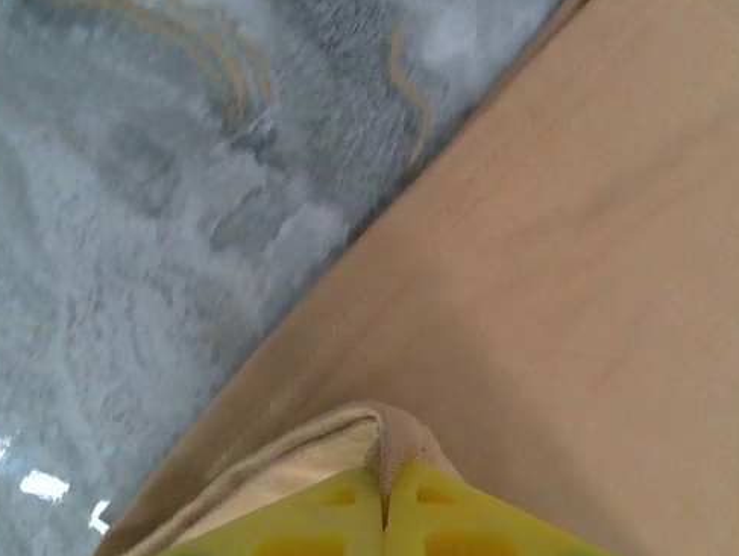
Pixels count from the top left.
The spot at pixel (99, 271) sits 12.9 centimetres from the camera.
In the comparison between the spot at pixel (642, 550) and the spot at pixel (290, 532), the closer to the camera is the spot at pixel (290, 532).
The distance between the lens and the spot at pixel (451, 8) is 13.7 centimetres.
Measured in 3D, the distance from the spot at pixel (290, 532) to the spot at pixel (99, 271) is 8.2 centimetres.
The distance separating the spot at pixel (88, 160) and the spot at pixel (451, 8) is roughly 8.7 centimetres.
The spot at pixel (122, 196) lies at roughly 12.7 centimetres from the camera.
